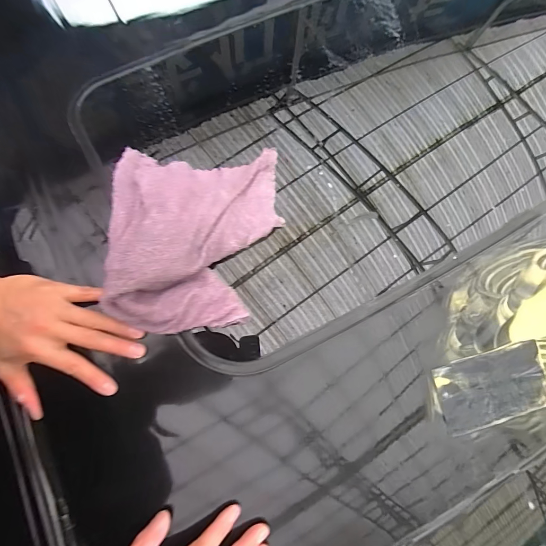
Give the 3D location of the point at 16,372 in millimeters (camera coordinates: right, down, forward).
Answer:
(-265, 103, 336)

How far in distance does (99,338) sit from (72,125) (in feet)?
0.956

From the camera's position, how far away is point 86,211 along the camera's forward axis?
437 mm

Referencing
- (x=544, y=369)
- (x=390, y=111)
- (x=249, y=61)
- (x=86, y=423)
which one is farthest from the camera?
(x=390, y=111)

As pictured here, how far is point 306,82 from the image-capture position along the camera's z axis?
1.366 m

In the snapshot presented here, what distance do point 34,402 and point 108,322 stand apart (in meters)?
0.114

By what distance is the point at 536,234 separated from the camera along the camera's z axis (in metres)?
0.416

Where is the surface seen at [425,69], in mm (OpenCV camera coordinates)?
(753, -1000, 1601)

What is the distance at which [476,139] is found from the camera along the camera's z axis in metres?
1.548

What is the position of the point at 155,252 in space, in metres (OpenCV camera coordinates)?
(-0.117, -0.021, 0.322)

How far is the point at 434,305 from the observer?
38.3 cm

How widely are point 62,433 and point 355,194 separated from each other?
132.9 centimetres

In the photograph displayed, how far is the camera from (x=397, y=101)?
5.031 feet

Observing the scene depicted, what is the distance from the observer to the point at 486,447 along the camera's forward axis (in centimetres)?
36.7

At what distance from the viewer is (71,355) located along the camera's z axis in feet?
1.082

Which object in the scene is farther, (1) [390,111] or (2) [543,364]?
(1) [390,111]

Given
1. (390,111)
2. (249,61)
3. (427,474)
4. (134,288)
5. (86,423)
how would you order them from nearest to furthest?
(134,288) → (427,474) → (86,423) → (249,61) → (390,111)

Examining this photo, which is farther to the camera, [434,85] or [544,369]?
[434,85]

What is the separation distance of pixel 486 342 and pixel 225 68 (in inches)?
58.81

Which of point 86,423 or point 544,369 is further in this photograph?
point 86,423

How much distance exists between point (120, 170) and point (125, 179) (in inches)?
0.56

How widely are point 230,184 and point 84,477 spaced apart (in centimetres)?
47.8

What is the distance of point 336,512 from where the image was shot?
62.9cm
